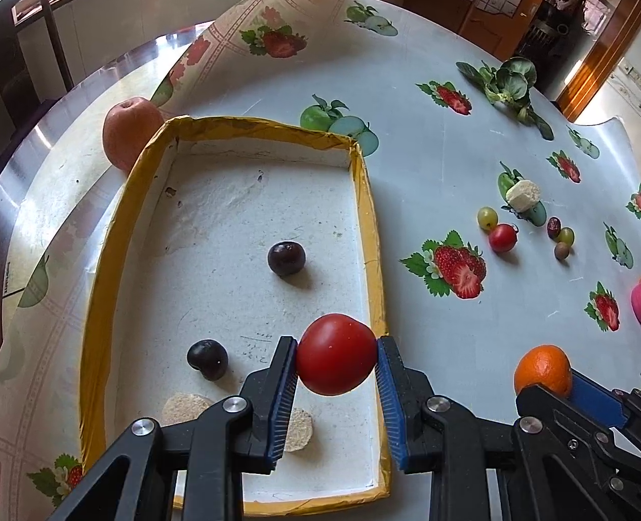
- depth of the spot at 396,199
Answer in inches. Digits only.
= 11.9
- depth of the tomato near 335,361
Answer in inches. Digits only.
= 4.1
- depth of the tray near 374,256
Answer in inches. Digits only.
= 8.7
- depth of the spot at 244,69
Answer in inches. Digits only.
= 13.2
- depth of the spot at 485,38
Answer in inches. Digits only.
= 63.8
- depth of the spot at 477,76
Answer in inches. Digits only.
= 16.5
